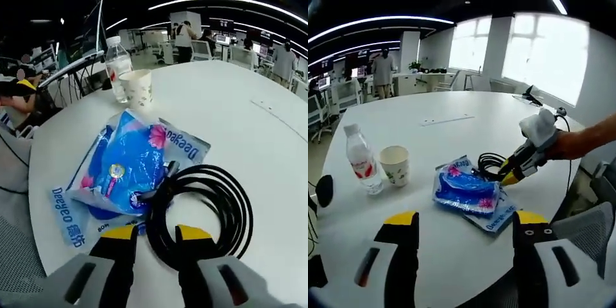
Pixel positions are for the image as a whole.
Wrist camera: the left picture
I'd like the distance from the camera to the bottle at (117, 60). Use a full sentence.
In this image, the depth of the bottle at (117, 60) is roughly 23.9cm.
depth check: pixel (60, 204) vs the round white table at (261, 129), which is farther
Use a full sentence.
Of the pair pixel (60, 204) and the round white table at (261, 129), the one farther out is the round white table at (261, 129).
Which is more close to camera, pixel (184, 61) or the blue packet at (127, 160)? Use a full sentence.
Between pixel (184, 61) and the blue packet at (127, 160), the one that comes first in depth is the blue packet at (127, 160).
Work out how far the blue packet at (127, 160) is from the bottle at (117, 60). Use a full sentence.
The bottle at (117, 60) lies at a distance from the blue packet at (127, 160) of about 23.2cm.
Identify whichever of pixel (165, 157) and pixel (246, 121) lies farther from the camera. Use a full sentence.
Looking at pixel (165, 157) and pixel (246, 121), the one further back is pixel (246, 121).
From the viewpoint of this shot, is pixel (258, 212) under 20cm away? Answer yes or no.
Yes.
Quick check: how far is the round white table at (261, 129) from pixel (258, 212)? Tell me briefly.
The round white table at (261, 129) and pixel (258, 212) are 18.5cm apart.
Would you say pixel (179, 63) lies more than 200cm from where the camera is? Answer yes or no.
Yes.
